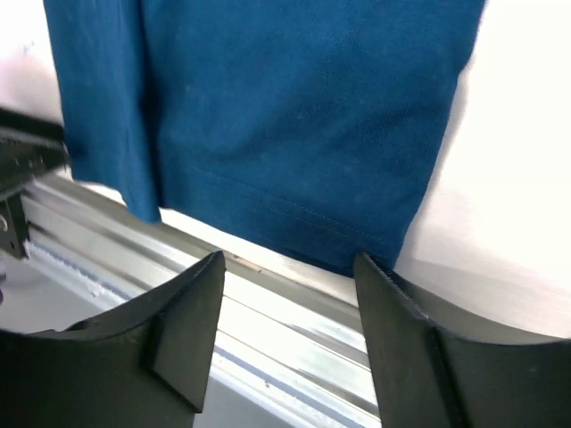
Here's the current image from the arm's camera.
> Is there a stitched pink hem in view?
nope
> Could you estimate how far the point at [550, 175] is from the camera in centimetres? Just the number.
11.2
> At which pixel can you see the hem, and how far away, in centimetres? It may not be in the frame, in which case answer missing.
[293, 223], 16.2 centimeters
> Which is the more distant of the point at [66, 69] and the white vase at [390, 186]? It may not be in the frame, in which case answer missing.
missing
